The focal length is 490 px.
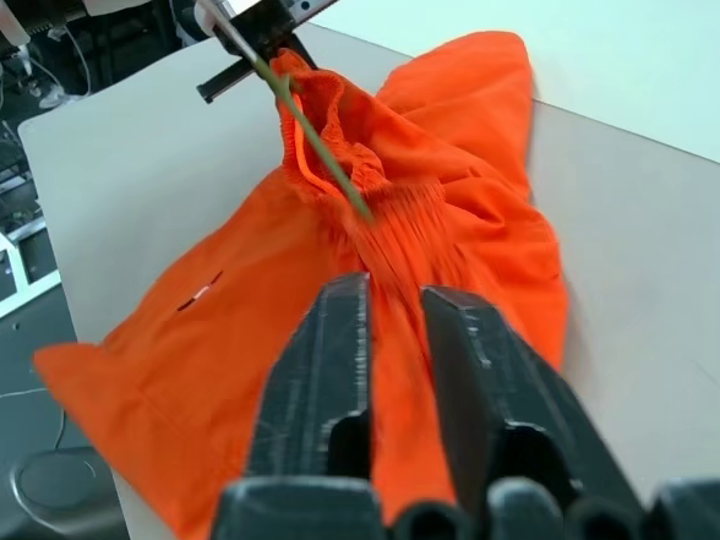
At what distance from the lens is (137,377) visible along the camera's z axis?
0.27 meters

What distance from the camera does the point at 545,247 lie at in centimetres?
25.1

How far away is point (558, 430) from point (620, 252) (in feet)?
0.77

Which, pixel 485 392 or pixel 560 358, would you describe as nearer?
pixel 485 392

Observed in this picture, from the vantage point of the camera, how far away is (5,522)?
37.1 cm

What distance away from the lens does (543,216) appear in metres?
0.29

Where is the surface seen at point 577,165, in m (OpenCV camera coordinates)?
(0.146, -0.070, 0.319)

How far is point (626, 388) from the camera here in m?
0.21

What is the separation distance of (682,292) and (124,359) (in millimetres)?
309

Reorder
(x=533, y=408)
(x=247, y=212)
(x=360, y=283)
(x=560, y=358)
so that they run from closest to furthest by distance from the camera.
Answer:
(x=533, y=408)
(x=360, y=283)
(x=560, y=358)
(x=247, y=212)

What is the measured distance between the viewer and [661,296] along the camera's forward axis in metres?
0.24

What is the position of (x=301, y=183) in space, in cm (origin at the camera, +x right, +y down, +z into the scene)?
(-3.0, -4.5, 25.0)

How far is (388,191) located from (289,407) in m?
0.19

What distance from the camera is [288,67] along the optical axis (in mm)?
272

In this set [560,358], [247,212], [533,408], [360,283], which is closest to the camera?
[533,408]

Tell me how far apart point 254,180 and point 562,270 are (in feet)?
0.89

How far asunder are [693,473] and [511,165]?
199 millimetres

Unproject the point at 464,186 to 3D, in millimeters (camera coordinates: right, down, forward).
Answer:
(59, -47, 270)

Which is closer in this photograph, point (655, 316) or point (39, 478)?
point (655, 316)

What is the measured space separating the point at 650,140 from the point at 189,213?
0.36 meters

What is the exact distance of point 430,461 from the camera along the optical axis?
18.8 cm

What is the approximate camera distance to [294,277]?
299 mm

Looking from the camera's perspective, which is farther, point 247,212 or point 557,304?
point 247,212
